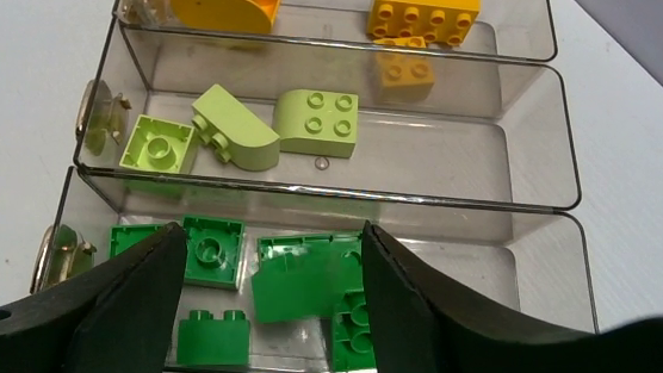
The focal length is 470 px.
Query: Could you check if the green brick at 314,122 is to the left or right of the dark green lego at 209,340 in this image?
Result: Right.
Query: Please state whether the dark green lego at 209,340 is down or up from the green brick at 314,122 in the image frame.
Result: Down.
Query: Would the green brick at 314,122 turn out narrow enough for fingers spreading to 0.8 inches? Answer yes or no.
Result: No.
